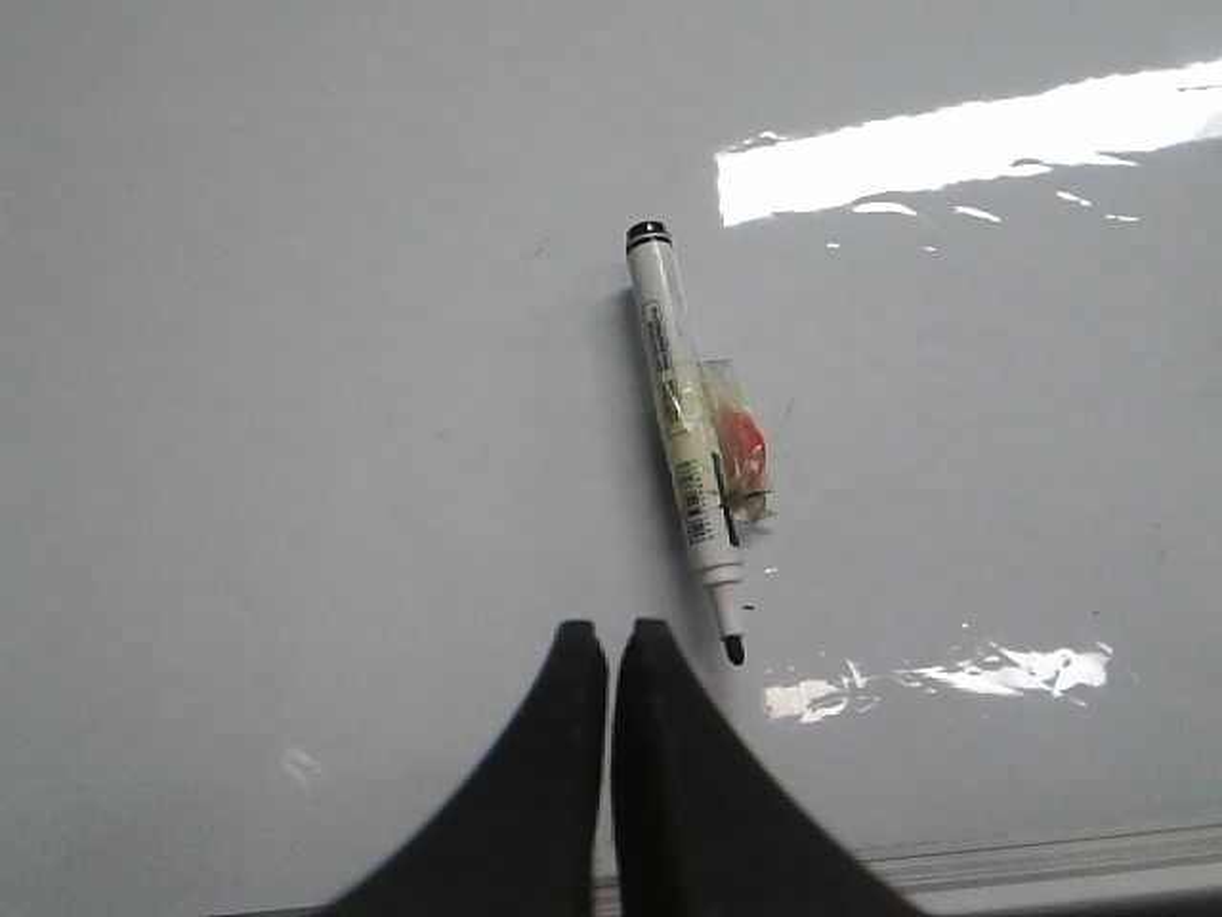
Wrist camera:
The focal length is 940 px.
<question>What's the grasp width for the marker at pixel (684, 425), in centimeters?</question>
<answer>The width of the marker at pixel (684, 425) is 1.6 cm.</answer>
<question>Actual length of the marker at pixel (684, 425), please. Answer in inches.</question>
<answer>The length of the marker at pixel (684, 425) is about 5.3 in.</answer>
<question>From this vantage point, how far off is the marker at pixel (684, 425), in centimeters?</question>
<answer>In this image, the depth of the marker at pixel (684, 425) is roughly 27.3 cm.</answer>
